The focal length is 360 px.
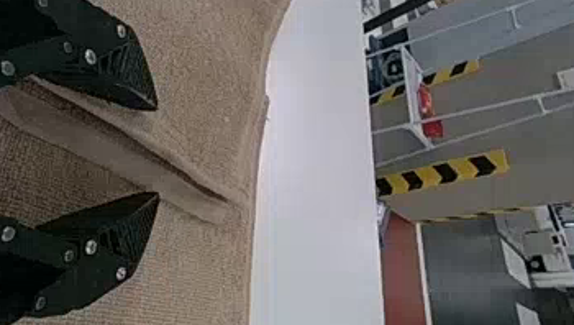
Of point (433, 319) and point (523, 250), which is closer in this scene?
point (433, 319)

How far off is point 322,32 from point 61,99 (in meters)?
0.340

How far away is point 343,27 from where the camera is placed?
497 millimetres

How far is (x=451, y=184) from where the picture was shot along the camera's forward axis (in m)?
2.036

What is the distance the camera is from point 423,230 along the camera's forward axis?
3034 millimetres

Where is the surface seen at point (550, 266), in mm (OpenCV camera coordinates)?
(5331, 2108, 7302)

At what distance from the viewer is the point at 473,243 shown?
4.175 m

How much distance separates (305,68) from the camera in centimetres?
39.2

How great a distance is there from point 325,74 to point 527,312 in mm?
7001

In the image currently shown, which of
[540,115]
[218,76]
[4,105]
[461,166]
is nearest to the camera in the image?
[4,105]

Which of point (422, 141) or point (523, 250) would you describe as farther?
point (523, 250)

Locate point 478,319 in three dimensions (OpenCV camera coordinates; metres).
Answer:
(1.880, 1.541, 3.560)

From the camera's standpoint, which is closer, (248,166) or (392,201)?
(248,166)

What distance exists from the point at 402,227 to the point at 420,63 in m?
1.194

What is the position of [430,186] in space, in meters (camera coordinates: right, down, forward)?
(0.824, 0.136, 2.061)

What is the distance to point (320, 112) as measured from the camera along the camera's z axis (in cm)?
39.3

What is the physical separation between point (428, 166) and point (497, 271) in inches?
147.16

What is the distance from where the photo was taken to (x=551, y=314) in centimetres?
770.2

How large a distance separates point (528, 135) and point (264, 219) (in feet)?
6.274

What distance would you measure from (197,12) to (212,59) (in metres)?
0.037

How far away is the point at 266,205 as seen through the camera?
0.288m

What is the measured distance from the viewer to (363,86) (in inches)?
19.48

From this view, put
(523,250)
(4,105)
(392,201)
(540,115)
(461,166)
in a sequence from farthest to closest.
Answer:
(523,250)
(392,201)
(461,166)
(540,115)
(4,105)
